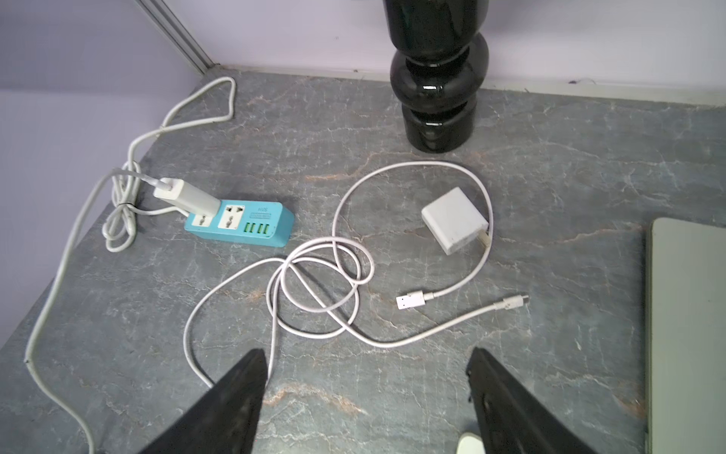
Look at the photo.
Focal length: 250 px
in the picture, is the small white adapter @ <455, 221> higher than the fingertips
yes
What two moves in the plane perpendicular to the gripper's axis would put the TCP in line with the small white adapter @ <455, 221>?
right by 9.3 cm, then down by 2.9 cm
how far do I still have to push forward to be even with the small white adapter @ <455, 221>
around 17.4 cm
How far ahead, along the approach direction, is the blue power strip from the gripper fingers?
around 23.3 cm
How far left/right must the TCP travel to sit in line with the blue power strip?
left by 14.6 cm
